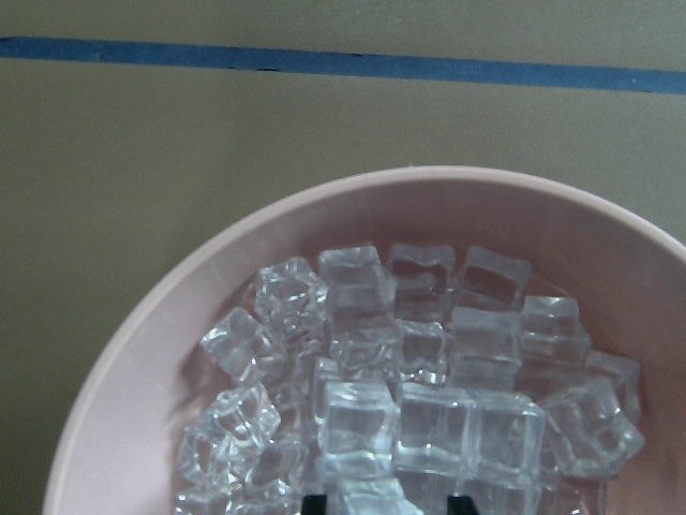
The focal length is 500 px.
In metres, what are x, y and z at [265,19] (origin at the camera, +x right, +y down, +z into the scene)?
(-0.035, -0.106, 0.222)

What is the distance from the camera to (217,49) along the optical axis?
222 mm

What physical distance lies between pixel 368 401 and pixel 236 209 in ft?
0.346

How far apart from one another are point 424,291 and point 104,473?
0.114 m

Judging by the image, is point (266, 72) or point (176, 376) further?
point (266, 72)

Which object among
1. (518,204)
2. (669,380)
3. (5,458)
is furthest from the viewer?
(5,458)

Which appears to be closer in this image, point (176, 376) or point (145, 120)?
point (176, 376)

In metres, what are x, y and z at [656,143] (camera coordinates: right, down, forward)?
(0.140, -0.050, 0.222)

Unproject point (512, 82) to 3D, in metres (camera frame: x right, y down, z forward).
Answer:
(0.075, -0.078, 0.222)

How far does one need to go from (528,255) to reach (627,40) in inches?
5.10

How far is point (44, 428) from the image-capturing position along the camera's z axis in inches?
8.63

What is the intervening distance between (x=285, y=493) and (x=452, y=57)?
19.0cm

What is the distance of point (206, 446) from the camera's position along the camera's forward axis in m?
0.170

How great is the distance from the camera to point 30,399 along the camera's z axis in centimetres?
22.0

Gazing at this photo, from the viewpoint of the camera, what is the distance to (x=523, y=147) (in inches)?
8.71

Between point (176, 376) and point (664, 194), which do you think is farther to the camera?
point (664, 194)

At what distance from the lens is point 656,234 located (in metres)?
0.124

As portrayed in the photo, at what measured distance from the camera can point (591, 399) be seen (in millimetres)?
166

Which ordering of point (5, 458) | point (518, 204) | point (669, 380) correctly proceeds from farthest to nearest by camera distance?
1. point (5, 458)
2. point (669, 380)
3. point (518, 204)

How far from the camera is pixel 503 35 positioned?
0.222 meters

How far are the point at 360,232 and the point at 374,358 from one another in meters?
0.044

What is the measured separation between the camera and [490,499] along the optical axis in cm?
16.2

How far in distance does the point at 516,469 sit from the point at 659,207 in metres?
0.137
